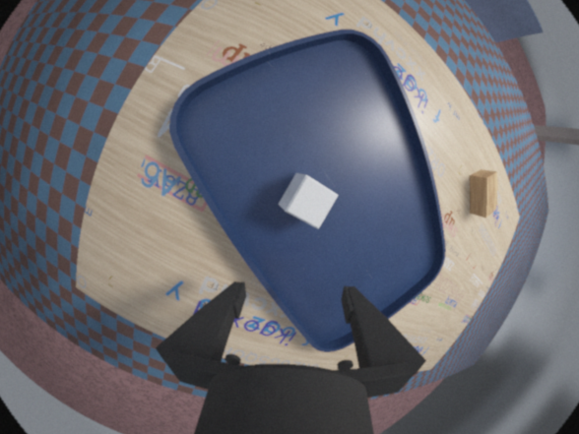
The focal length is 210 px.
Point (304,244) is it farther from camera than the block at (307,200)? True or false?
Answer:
true
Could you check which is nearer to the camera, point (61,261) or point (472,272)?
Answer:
Closer: point (61,261)
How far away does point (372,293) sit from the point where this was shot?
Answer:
Point (372,293) sits about 18.7 centimeters away.
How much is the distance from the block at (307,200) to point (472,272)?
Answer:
About 31.6 centimeters, straight-line.
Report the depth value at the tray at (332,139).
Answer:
The camera is 14.2 centimeters from the tray at (332,139).
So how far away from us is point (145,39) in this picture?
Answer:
The camera is 9.3 centimeters from point (145,39).
